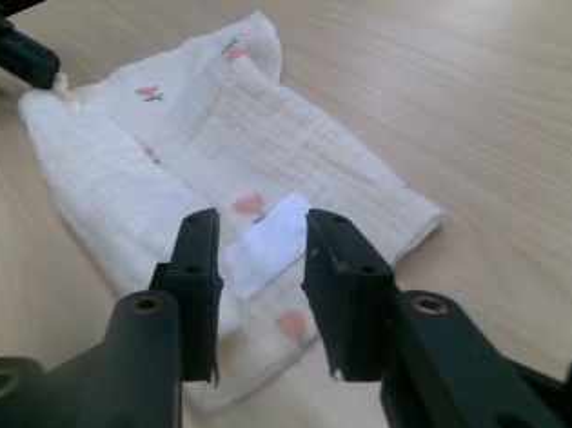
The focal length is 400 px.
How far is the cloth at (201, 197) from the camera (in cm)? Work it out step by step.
Actual size ≈ 16.5 cm
Edge pixels: (100, 268), (324, 114)
Size in the image = √((324 − 100)² + (268 − 114)²) = 272 px
Distance = focal length × actual size ÷ size in the image = 400 × 16.5 ÷ 272 = 24.3 cm
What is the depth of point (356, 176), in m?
0.219
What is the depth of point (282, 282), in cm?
18.6
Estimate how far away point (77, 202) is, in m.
0.221
